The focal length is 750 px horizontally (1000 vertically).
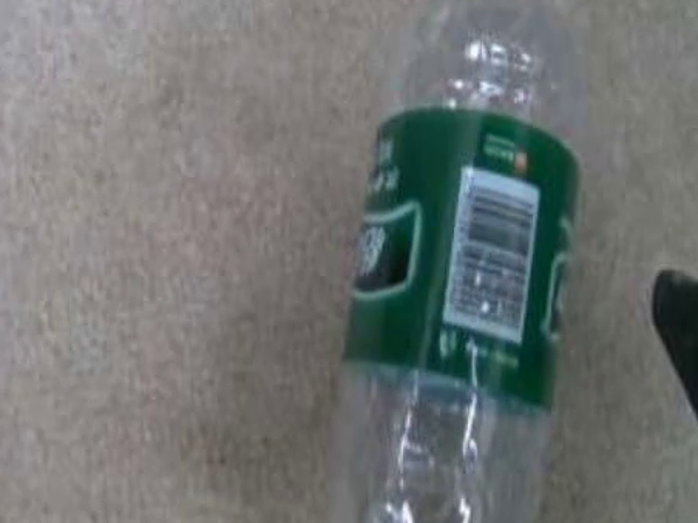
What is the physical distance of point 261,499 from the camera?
9.55 inches

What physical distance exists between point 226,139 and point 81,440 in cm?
9.2

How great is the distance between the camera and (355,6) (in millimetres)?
278

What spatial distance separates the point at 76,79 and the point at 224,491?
0.391ft

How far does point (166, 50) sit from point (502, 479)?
158mm

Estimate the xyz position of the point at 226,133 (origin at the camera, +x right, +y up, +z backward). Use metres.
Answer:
(-0.044, 0.034, -0.262)

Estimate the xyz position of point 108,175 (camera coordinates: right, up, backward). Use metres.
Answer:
(-0.083, 0.023, -0.252)

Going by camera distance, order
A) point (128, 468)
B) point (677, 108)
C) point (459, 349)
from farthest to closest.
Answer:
point (677, 108), point (128, 468), point (459, 349)

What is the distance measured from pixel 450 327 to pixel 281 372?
0.077 meters

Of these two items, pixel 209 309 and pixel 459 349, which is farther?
pixel 209 309

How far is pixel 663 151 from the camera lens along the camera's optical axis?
0.282 meters

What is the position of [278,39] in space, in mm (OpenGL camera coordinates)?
(-27, 60, -272)

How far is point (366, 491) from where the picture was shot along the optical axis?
0.647 ft

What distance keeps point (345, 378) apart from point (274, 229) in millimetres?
66

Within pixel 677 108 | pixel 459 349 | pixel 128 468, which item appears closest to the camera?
pixel 459 349

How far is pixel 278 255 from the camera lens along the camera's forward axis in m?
0.258

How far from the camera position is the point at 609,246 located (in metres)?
0.272

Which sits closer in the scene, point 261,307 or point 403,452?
point 403,452

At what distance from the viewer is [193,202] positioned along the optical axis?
0.256 metres

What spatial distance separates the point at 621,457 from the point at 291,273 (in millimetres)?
118

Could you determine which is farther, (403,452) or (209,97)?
(209,97)

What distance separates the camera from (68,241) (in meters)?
0.245

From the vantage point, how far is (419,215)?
0.200m
